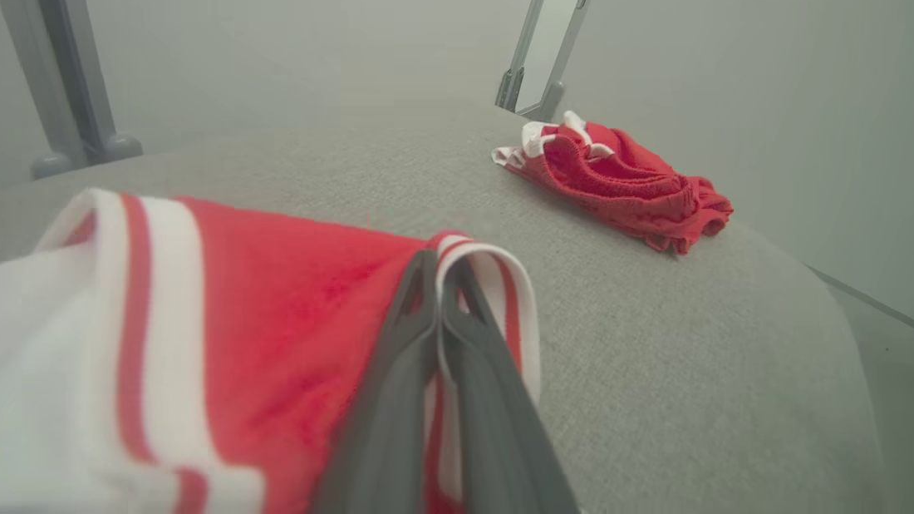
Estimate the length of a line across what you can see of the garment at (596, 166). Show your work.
Real span ≈ 18.9 cm
Opposite edges: (523, 127), (717, 232)
Span in the image = √((717 − 523)² + (232 − 127)²) = 221 px
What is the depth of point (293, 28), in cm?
60.1
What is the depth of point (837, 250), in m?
0.77
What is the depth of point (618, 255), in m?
0.28
